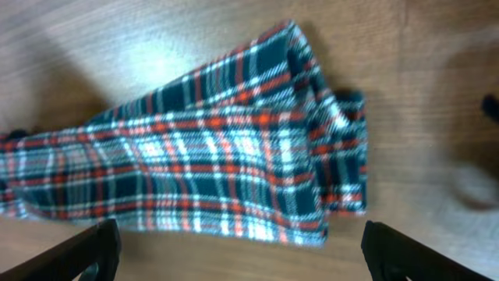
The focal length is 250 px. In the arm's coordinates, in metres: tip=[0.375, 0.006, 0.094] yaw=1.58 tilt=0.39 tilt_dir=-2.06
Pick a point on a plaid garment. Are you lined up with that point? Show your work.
Plaid garment: pixel (226, 157)
Spot straight below the gripper: (281, 177)
Offset right in the image: about -0.043 m
Offset up in the image: about 0.001 m
Image right, in the arm's axes = (cos(yaw), sin(yaw)) = (cos(1.58), sin(1.58)) = (-0.009, 1.000)
Image up, in the arm's axes = (-sin(yaw), cos(yaw)) = (-1.000, -0.009)
Move = offset right * image right + offset up * image up = -0.043 * (-0.009, 1.000) + 0.001 * (-1.000, -0.009) = (-0.001, -0.043) m
New position = tip + move = (0.375, 0.006) + (-0.001, -0.043) = (0.374, -0.037) m
Distance to move = sqrt((-0.001)^2 + (-0.043)^2) = 0.043 m
Lined up (within 0.02 m)? 0.043 >= 0.02, so no
